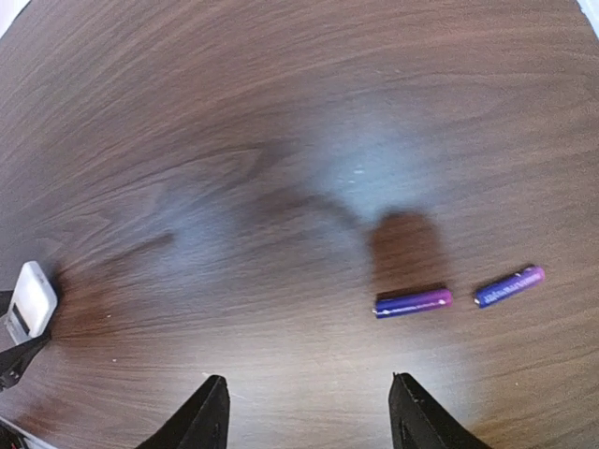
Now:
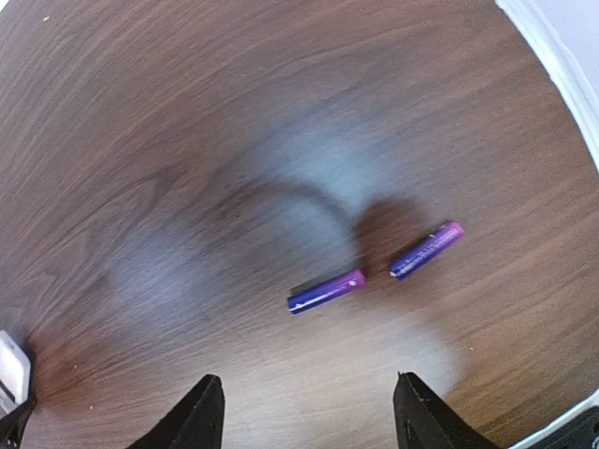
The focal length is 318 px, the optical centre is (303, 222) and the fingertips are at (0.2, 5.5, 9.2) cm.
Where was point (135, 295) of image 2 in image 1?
[205, 261]
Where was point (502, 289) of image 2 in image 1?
[557, 337]
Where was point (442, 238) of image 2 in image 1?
[526, 279]
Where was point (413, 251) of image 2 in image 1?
[500, 284]
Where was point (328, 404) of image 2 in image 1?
[376, 409]
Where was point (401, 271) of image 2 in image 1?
[486, 301]
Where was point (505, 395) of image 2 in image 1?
[529, 433]
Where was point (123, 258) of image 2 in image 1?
[200, 221]
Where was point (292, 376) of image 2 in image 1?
[351, 376]
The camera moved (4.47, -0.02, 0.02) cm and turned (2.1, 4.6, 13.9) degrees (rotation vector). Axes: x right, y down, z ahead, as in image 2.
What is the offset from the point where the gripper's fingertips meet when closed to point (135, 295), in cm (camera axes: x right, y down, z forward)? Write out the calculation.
Same point in image 1: (205, 261)
Lens distortion: too large to triangulate
Estimated depth ≈ 19.4 cm
Right of the camera ≈ -11.6 cm
Down from the camera ≈ 5.0 cm
From the fingertips = (right, down, depth) − fingertips = (-11.6, 5.0, 19.4) − (0.2, 5.5, 9.2) = (-11.8, -0.5, 10.2) cm
Between the fingers? no
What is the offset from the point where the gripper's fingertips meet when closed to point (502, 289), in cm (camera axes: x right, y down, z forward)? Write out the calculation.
Same point in image 1: (557, 337)
Lens distortion: too large to triangulate
Estimated depth ≈ 15.4 cm
Right of the camera ≈ 11.3 cm
Down from the camera ≈ 3.8 cm
From the fingertips = (right, down, depth) − fingertips = (11.3, 3.8, 15.4) − (0.2, 5.5, 9.2) = (11.1, -1.7, 6.2) cm
Between the fingers? no
